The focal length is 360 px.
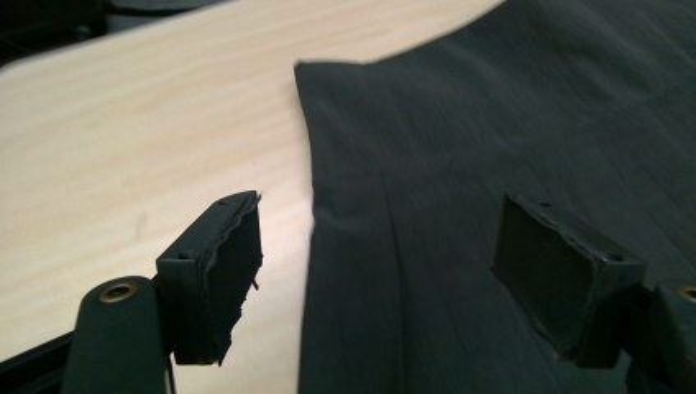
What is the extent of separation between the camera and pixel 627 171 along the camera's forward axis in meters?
0.238

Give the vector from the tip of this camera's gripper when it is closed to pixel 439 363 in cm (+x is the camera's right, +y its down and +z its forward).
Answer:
(3.8, 8.1, 7.4)

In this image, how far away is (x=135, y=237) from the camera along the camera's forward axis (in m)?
0.233

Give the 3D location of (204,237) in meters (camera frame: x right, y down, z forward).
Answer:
(-0.031, 0.008, 0.076)

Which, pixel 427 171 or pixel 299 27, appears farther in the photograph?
pixel 299 27

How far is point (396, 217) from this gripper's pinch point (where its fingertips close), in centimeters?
11.9

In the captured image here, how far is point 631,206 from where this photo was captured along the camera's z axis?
0.735 ft

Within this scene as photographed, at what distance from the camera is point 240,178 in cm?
25.2

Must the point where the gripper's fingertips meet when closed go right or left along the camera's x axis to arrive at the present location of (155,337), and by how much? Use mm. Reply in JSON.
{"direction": "left", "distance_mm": 39}

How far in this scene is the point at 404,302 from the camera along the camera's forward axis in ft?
0.668

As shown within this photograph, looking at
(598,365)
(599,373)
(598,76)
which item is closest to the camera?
(598,365)

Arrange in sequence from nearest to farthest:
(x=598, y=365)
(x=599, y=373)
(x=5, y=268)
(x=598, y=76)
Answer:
1. (x=598, y=365)
2. (x=599, y=373)
3. (x=5, y=268)
4. (x=598, y=76)

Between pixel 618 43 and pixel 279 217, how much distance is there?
317 mm

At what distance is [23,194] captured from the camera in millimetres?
255

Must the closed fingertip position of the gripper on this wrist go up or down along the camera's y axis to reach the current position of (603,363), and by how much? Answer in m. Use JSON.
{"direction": "down", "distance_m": 0.025}

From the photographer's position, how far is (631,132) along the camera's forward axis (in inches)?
10.03

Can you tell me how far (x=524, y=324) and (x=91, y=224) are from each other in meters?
0.279

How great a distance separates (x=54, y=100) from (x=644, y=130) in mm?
468

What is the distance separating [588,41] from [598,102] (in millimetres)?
70

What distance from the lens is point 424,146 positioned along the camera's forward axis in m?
0.257

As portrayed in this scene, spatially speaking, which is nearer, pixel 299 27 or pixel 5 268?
pixel 5 268

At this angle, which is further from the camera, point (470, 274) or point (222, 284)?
point (470, 274)

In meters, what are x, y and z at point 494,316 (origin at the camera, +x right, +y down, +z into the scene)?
(0.081, 0.066, 0.197)

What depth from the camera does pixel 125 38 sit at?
34.1 centimetres

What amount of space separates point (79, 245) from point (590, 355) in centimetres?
27.7

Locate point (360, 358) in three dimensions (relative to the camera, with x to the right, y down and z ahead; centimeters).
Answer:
(0.6, 8.7, 19.1)

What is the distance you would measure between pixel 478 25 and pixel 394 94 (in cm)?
11.8
